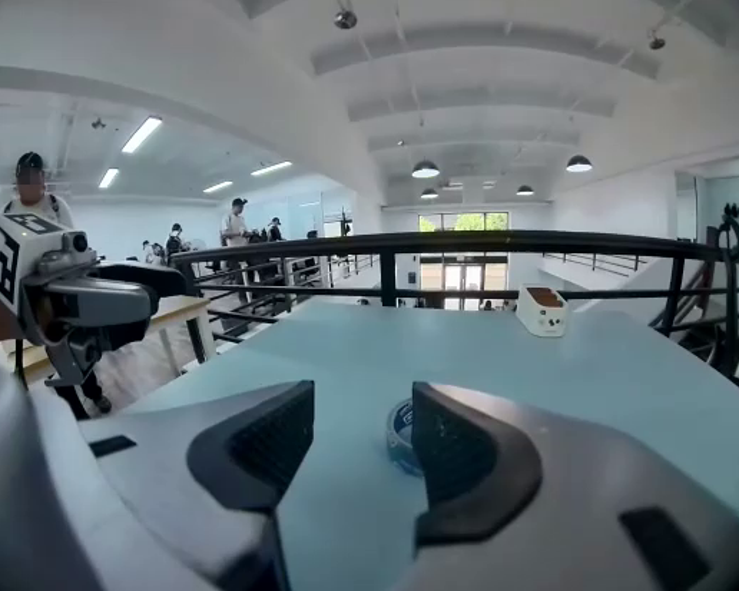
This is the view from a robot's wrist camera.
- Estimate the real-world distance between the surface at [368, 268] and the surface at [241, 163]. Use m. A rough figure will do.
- 4.10 m
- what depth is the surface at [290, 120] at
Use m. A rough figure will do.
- 2.18 m
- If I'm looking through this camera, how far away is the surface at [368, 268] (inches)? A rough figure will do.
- 206 in
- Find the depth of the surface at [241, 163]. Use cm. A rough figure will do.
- 414 cm
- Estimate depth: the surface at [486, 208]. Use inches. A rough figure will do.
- 229 in
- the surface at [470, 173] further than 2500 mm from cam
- yep
